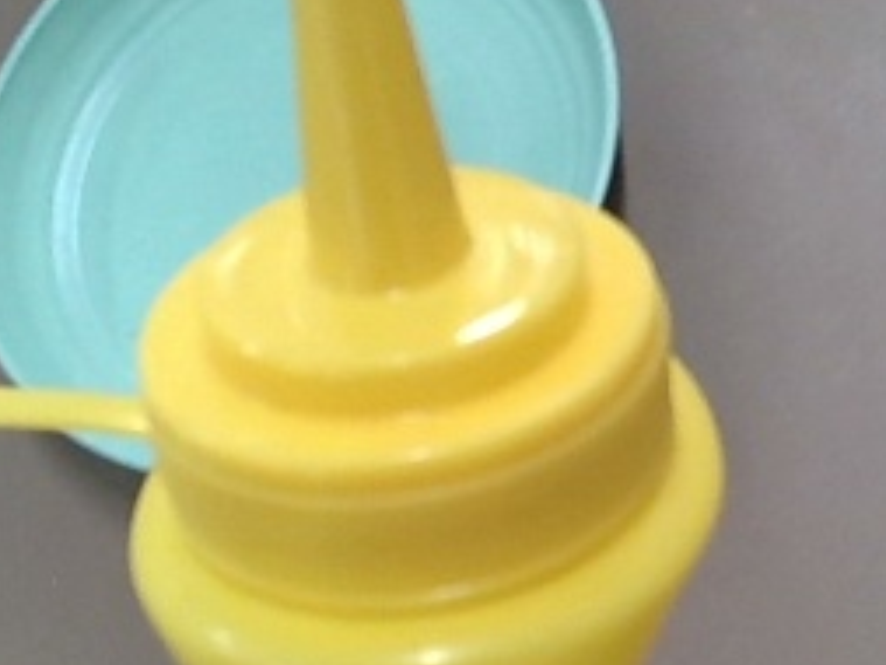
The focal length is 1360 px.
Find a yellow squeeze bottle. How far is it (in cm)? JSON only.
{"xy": [425, 519], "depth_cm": 9.2}
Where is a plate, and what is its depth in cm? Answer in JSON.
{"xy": [134, 127], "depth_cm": 41.9}
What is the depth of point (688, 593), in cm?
34.2
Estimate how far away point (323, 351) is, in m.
0.091
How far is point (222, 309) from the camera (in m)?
0.094
